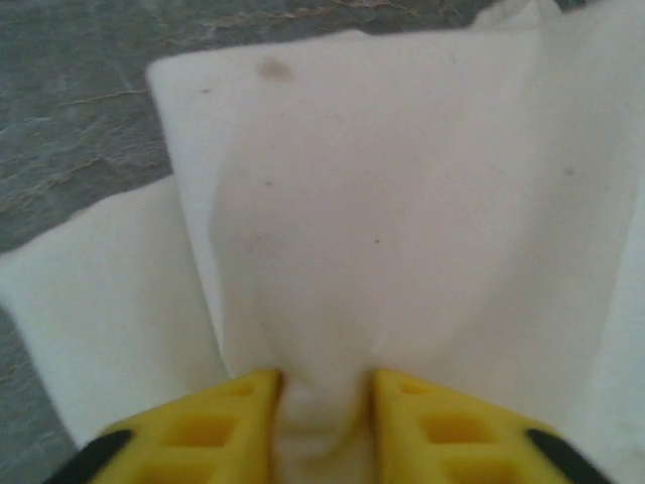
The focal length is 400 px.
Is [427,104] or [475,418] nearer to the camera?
[475,418]

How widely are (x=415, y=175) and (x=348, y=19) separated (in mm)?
74

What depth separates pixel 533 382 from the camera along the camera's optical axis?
0.392 ft

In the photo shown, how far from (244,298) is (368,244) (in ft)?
0.13

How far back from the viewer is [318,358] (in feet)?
0.34

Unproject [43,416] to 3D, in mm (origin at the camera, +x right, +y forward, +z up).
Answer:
(-78, 107, -49)

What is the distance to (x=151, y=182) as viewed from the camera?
124 mm

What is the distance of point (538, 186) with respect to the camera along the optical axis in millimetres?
131

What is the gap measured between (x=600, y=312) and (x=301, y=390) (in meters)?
0.10

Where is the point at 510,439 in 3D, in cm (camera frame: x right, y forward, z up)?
(2.9, 6.1, -3.1)

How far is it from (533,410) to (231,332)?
0.09 meters

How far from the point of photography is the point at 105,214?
0.12m

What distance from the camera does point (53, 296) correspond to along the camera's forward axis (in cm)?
11.0

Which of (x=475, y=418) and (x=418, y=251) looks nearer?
(x=475, y=418)

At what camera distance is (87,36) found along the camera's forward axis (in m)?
0.12

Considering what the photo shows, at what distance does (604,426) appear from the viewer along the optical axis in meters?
0.12

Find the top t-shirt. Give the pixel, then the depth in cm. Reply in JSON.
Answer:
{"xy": [403, 202], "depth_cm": 12.2}

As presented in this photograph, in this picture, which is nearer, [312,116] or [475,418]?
[475,418]
